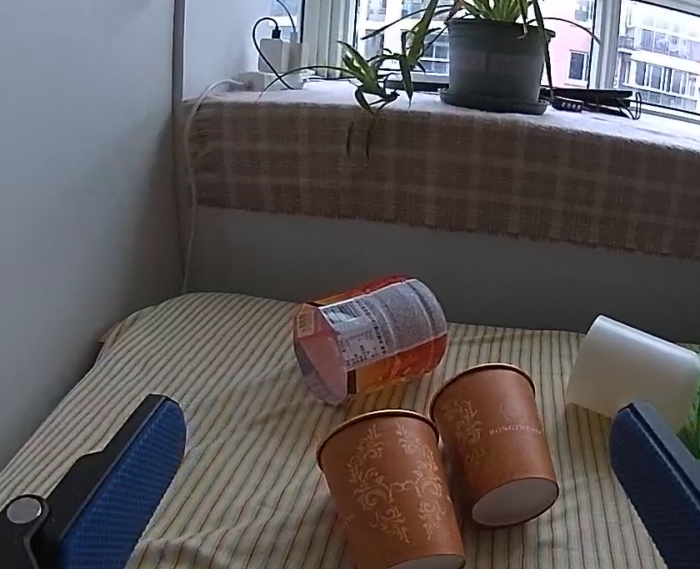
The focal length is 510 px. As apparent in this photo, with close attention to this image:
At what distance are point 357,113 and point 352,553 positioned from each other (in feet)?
1.479

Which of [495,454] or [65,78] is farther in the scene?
[65,78]

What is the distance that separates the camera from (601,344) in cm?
34.5

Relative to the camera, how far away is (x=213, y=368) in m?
0.420

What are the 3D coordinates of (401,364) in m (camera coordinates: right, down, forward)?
(0.037, 0.058, 0.373)

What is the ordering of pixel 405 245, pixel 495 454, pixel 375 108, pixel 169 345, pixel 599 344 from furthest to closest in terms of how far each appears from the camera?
pixel 405 245
pixel 375 108
pixel 169 345
pixel 599 344
pixel 495 454

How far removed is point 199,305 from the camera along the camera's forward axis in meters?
0.521

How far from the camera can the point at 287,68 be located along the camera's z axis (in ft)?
2.412

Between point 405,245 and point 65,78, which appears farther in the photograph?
point 405,245

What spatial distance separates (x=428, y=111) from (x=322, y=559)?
456 millimetres

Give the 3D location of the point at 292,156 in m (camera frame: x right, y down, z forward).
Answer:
(-0.068, -0.147, 0.581)

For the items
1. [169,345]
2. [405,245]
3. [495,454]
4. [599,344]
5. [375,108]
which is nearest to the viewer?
[495,454]

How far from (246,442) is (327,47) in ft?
3.625

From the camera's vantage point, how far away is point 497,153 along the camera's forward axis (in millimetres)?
533

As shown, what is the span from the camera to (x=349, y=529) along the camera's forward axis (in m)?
0.238

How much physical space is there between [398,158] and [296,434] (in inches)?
13.10

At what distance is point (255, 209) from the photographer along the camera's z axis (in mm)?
616

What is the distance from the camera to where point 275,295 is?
2.152ft

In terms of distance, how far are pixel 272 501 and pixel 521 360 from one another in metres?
0.260

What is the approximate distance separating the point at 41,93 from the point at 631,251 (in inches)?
25.11

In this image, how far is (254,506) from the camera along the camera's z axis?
0.943ft

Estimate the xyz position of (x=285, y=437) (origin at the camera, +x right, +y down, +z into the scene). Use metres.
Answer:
(-0.046, 0.107, 0.347)

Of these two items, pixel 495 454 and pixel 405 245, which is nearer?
pixel 495 454
